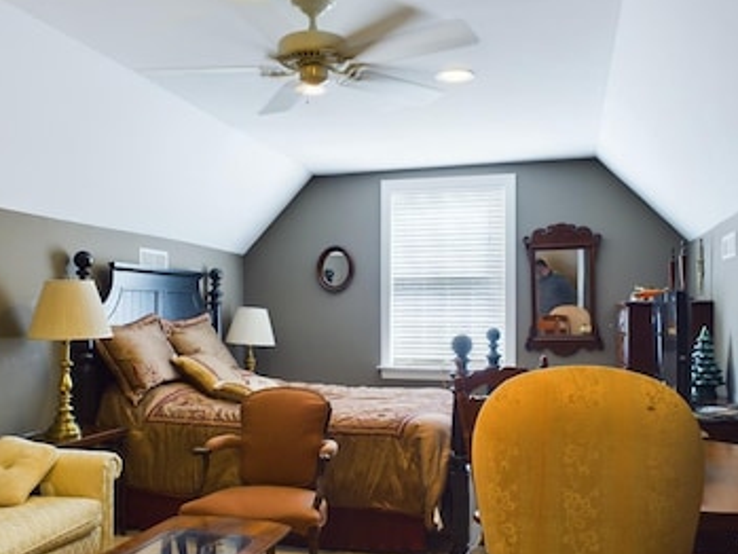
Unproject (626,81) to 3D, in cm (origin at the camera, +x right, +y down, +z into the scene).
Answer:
(145, -109, 375)

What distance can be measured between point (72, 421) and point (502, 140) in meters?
3.73

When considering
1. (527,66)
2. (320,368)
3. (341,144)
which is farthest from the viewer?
(320,368)

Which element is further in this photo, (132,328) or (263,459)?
(132,328)

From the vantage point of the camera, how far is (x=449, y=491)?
11.8ft

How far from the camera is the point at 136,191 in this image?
15.1 feet

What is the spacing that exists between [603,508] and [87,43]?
10.7 feet

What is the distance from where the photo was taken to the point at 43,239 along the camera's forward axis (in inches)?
161

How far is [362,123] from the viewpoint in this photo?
4.80 meters

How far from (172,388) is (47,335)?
3.10 feet

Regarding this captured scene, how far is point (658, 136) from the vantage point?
403 centimetres

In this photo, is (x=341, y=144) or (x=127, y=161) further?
(x=341, y=144)

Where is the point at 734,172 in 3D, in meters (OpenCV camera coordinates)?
(1.94, -0.55, 3.50)

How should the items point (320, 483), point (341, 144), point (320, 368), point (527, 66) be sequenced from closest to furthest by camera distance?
point (320, 483)
point (527, 66)
point (341, 144)
point (320, 368)

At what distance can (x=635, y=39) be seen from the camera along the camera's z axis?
3.22 m

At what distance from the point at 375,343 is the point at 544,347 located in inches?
62.6

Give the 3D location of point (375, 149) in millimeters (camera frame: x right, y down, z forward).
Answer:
(50, -1053, 5523)

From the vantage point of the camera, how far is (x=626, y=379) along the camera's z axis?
5.52 feet

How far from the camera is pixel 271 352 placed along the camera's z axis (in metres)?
6.54

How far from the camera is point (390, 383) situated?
20.4ft

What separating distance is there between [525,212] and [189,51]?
3486 millimetres

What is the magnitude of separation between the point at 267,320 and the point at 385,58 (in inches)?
127

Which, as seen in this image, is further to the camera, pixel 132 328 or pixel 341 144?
pixel 341 144
